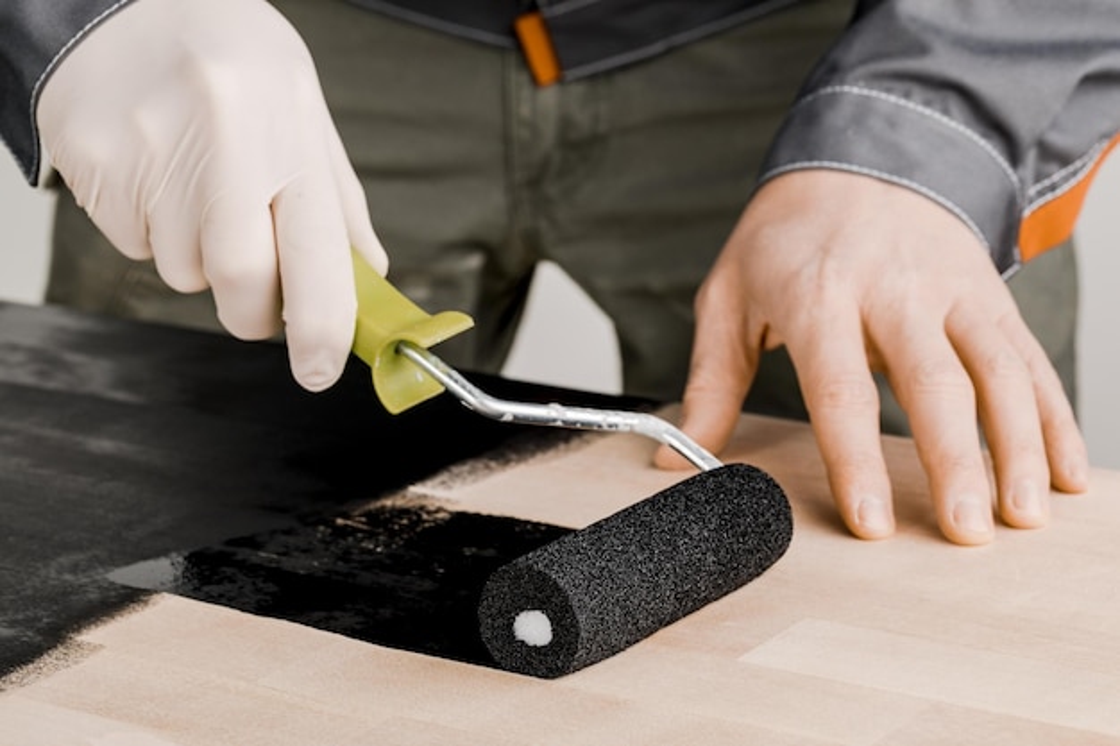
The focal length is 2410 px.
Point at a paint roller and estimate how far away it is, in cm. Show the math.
Position in the image: (609, 551)
Edge pixels: (358, 330), (705, 605)
Size in pixels = sqrt((705 - 358)**2 + (605 - 330)**2) = 443 px
True size ~ 14.5 cm
Depth = focal length * true size / size in pixels = 2410 * 14.5 / 443 = 78.9 cm
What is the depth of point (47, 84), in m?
0.921
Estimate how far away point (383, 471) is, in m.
0.916
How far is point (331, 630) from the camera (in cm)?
78.4
